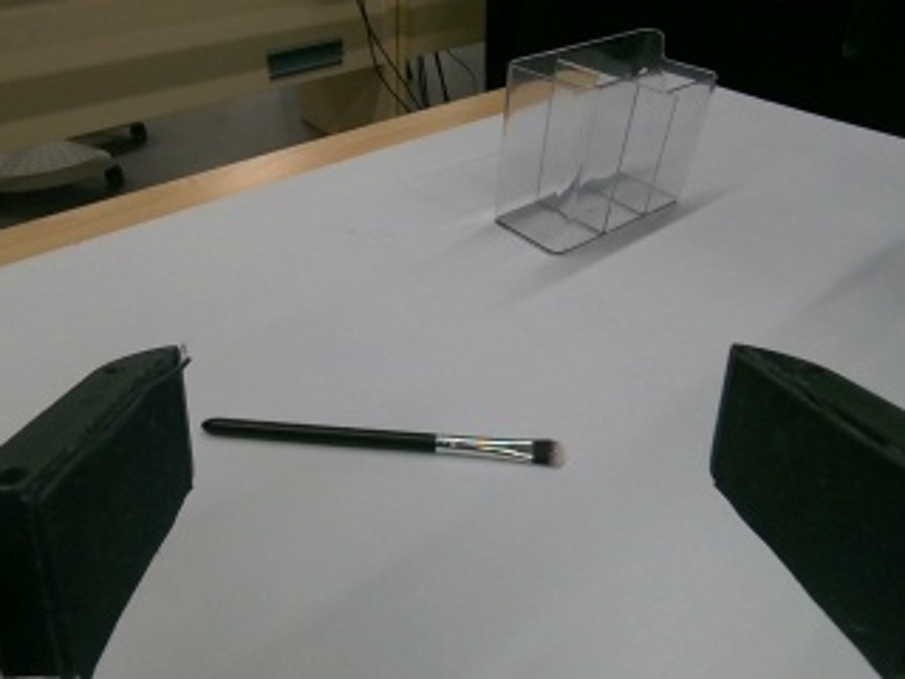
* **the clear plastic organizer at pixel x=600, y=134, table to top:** 0.100 meters
